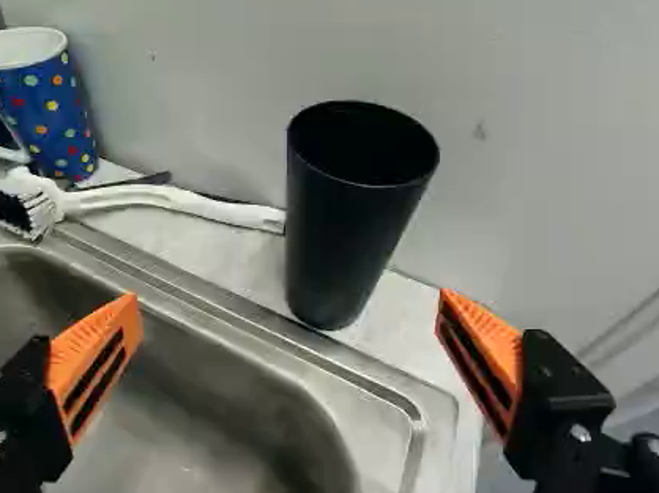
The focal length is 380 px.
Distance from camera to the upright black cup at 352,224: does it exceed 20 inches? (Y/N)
N
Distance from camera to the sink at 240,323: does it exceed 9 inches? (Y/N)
Y
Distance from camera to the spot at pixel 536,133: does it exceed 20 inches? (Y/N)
N
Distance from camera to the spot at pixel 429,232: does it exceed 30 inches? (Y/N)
N
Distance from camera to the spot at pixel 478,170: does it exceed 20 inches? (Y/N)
N
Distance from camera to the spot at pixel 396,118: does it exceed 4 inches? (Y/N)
Y
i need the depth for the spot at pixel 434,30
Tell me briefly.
The depth of the spot at pixel 434,30 is 8.8 inches.
